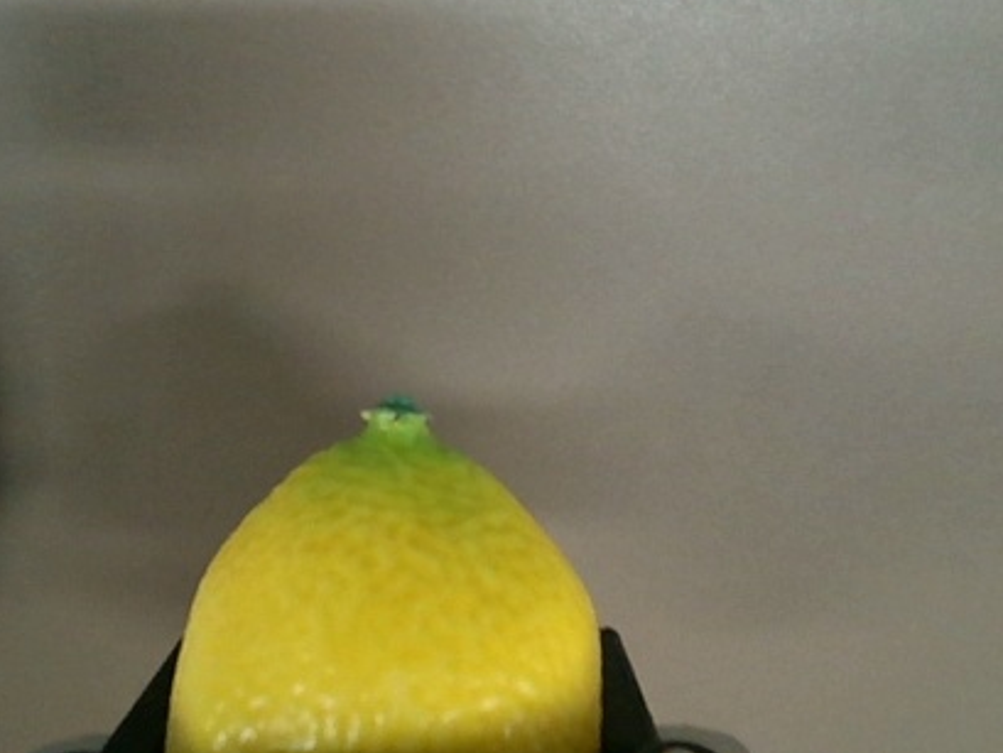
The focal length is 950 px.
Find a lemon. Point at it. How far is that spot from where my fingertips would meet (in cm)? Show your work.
Where the fingertips would meet: pixel (399, 668), depth ≈ 16.4 cm
Lemon: pixel (383, 717), depth ≈ 10.3 cm
Forward = object depth - fingertip depth = 10.3 - 16.4 = -6.1 cm
Right of the fingertips ≈ 0.2 cm
Down from the fingertips ≈ -1.7 cm
Total distance = √(forward² + right² + down²) = √((-6.1)² + 0.2² + (-1.7)²) = 6.3 cm
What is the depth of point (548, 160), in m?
0.21
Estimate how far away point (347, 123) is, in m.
0.21
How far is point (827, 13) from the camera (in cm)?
20.6
